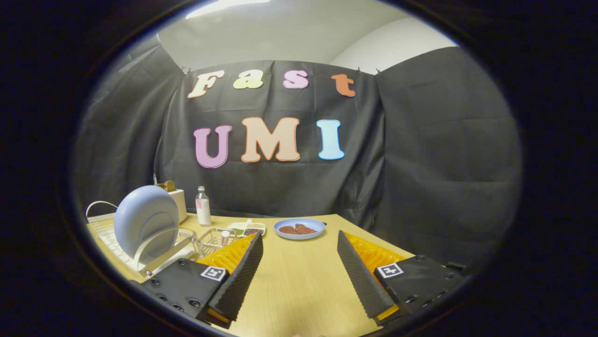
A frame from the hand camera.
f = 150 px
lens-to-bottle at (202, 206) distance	21 in
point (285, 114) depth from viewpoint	37 in
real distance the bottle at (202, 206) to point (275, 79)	42 in
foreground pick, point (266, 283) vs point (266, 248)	point (266, 283)
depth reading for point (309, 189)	36 in
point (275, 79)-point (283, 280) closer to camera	point (283, 280)
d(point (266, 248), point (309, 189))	22 in
